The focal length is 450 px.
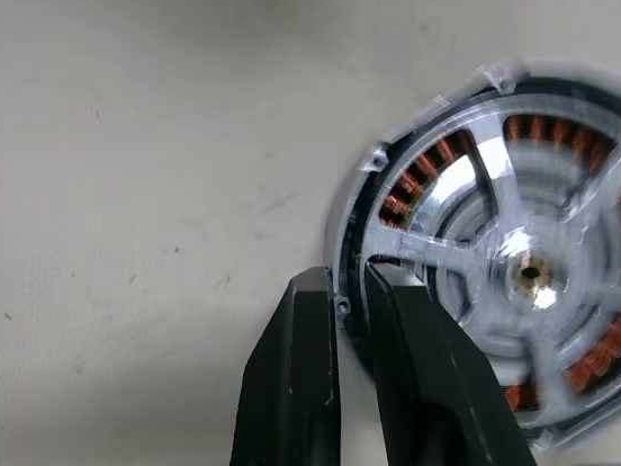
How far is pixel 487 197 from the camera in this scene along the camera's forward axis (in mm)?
109

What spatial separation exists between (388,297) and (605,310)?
0.064m

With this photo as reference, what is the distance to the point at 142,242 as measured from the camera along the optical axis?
0.356 ft

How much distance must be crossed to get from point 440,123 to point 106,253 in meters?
0.087

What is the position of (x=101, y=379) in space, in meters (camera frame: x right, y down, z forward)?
(-0.051, 0.036, 0.107)

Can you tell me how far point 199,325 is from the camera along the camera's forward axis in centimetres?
11.3

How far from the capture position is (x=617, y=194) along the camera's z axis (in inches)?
4.18

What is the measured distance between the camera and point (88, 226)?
4.14 inches

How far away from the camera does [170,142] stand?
109mm

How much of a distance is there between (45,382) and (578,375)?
0.423 ft

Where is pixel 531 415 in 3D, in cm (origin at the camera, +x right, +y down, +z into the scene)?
(5.3, 4.4, 10.6)

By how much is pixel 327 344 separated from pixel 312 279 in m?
0.022

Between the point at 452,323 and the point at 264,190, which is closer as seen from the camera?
the point at 452,323

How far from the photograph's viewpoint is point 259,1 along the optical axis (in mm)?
113

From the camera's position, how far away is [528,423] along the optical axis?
105mm

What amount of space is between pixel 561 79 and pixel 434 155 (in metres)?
0.035

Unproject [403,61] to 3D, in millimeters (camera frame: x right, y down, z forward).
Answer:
(27, -49, 128)

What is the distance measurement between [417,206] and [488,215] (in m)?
0.018

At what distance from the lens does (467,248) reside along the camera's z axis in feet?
0.355

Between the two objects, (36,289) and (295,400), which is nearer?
(295,400)

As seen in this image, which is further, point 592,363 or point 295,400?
point 592,363
